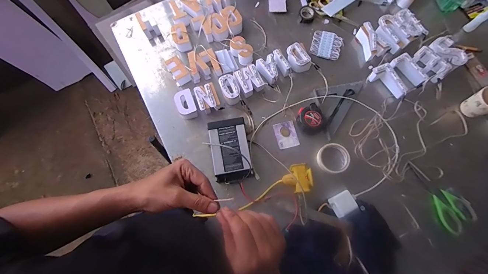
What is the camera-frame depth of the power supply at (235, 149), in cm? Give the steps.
Edges: (223, 119), (234, 182)
Real size parallel to the image plane ~ 18.8 cm
Size in the image = sqrt((234 - 223)**2 + (182 - 119)**2) = 64 px
Focal length ~ 240 px
Distance from the camera = focal length * real size / size in the image = 240 * 18.8 / 64 = 70.5 cm
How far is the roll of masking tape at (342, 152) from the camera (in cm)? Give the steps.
Edges: (316, 158), (350, 158)
Real size parallel to the image plane ~ 10.0 cm
Size in the image = 350 - 316 = 34 px
Distance from the camera = focal length * real size / size in the image = 240 * 10.0 / 34 = 70.6 cm
